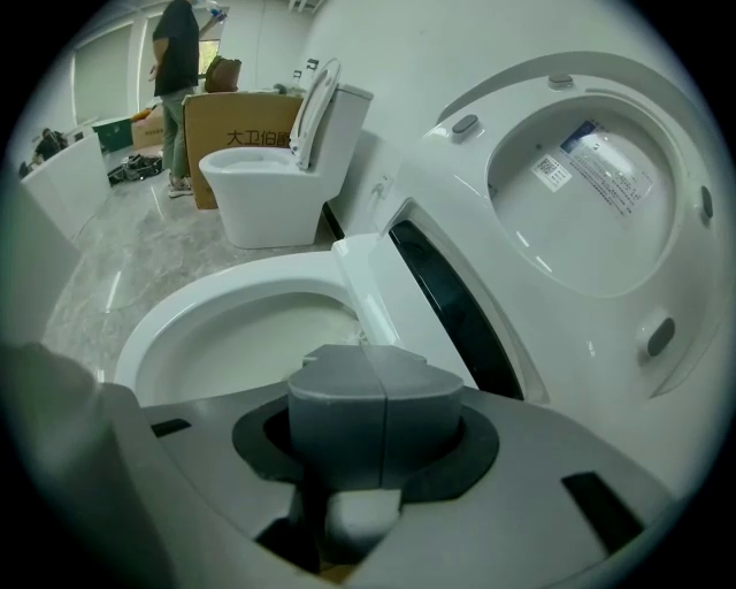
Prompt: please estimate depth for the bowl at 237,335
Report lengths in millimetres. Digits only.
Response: 279

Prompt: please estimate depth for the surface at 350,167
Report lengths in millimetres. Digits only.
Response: 744

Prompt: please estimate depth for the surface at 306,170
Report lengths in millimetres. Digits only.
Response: 551

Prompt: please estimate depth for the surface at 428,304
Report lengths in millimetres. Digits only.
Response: 203

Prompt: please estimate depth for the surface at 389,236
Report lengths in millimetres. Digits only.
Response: 264

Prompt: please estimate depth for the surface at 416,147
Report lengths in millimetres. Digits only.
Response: 198

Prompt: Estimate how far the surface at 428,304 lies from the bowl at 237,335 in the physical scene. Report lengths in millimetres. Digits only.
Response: 335

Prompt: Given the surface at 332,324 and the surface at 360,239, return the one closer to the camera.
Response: surface at 360,239

